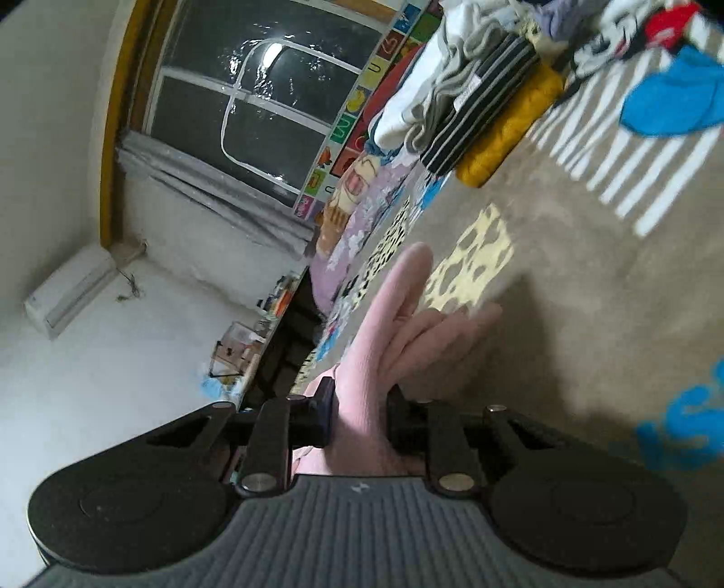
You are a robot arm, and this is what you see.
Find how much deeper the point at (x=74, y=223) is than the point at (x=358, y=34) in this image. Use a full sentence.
The point at (x=74, y=223) is farther from the camera than the point at (x=358, y=34) by 1.7 ft.
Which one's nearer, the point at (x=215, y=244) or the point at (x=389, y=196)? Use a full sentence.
Looking at the point at (x=215, y=244) and the point at (x=389, y=196), what sits nearer the lens is the point at (x=389, y=196).
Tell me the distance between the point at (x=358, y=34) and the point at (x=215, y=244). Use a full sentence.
The direct distance between the point at (x=358, y=34) and the point at (x=215, y=244) works out to 5.3 ft.
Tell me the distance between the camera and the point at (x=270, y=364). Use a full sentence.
The point at (x=270, y=364) is at a depth of 7.1 ft.
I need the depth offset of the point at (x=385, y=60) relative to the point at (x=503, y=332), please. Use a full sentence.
In this image, the point at (x=385, y=60) is behind the point at (x=503, y=332) by roughly 3.5 ft.
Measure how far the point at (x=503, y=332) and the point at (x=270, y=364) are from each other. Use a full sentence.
The distance from the point at (x=503, y=332) to the point at (x=270, y=364) is 6.9 ft.
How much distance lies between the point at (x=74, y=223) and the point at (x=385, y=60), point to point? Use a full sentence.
The point at (x=74, y=223) and the point at (x=385, y=60) sit about 7.8 ft from each other.
